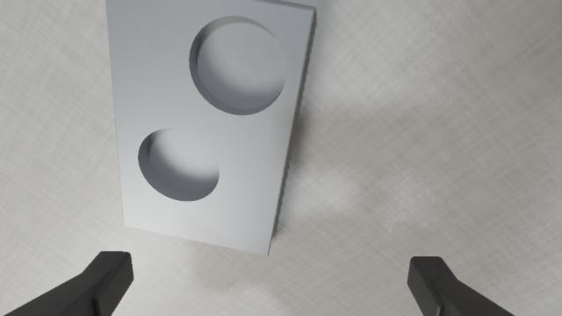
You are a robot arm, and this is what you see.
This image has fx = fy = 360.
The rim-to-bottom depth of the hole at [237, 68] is 0.7 cm.
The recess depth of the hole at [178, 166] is 0.9 cm.
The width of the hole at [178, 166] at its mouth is 3.7 cm.
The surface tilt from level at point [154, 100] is 0°.
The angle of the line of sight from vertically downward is 29°.
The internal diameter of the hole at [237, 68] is 3.7 cm.
